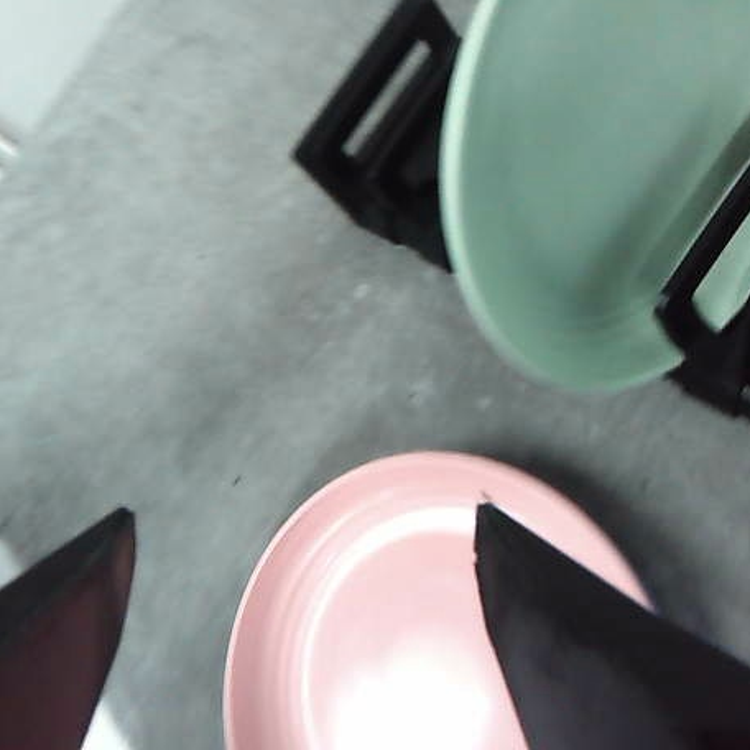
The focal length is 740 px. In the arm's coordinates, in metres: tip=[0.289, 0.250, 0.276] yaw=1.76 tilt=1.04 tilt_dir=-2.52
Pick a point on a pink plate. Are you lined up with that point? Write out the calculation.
Pink plate: at (362, 652)
Where the gripper would land, going straight down: (653, 682)
Gap right in the image ≈ -0.127 m
Gap up in the image ≈ 0.019 m
Image right, in the arm's axes = (cos(yaw), sin(yaw)) = (cos(1.76), sin(1.76)) = (-0.188, 0.982)
Image up, in the arm's axes = (-sin(yaw), cos(yaw)) = (-0.982, -0.188)
Move = gap right * image right + gap up * image up = -0.127 * (-0.188, 0.982) + 0.019 * (-0.982, -0.188) = (0.005, -0.128) m
Goal = tip + move = (0.289, 0.250) + (0.005, -0.128) = (0.294, 0.122) m
Length of the move = sqrt(0.005^2 + (-0.128)^2) = 0.128 m
Lined up (within 0.02 m)? 0.128 >= 0.02, so no
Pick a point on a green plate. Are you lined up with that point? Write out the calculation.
Green plate: at (619, 87)
Where the gripper would land, going straight down: (653, 682)
Gap right in the image ≈ 0.056 m, after correcting for the viewing angle (in raw pixels, the point is left of the landing spot)
Gap up in the image ≈ 0.186 m
Image right, in the arm's axes = (cos(yaw), sin(yaw)) = (cos(1.76), sin(1.76)) = (-0.188, 0.982)
Image up, in the arm's axes = (-sin(yaw), cos(yaw)) = (-0.982, -0.188)
Move = gap right * image right + gap up * image up = 0.056 * (-0.188, 0.982) + 0.186 * (-0.982, -0.188) = (-0.193, 0.020) m
Goal = tip + move = (0.289, 0.250) + (-0.193, 0.020) = (0.096, 0.270) m
Length of the move = sqrt((-0.193)^2 + 0.020^2) = 0.194 m
Lined up (within 0.02 m)? 0.194 >= 0.02, so no
